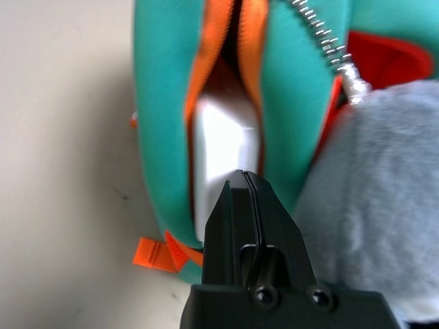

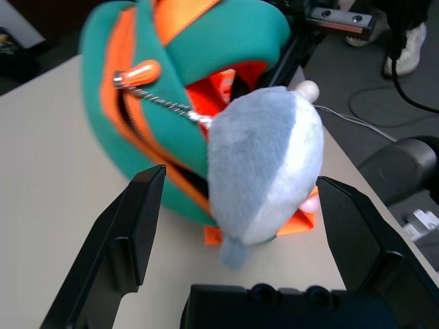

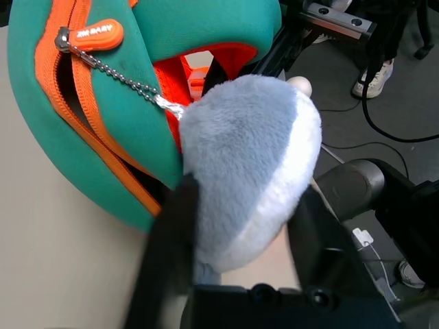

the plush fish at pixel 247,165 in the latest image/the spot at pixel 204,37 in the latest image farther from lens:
The spot at pixel 204,37 in the latest image
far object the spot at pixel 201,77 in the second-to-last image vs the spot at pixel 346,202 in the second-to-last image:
The spot at pixel 201,77 in the second-to-last image
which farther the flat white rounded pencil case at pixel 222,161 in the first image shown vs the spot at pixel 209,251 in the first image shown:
The flat white rounded pencil case at pixel 222,161 in the first image shown
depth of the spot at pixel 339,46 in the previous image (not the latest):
136 centimeters
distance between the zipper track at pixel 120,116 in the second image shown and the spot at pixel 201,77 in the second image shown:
5 centimeters
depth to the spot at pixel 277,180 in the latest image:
9 centimeters
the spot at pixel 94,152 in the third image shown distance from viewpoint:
14 centimeters
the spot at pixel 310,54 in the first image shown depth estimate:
10 centimeters
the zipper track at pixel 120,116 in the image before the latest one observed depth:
16 centimeters
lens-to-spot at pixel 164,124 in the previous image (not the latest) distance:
15 centimeters
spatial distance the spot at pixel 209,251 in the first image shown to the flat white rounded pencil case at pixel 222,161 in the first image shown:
5 centimeters
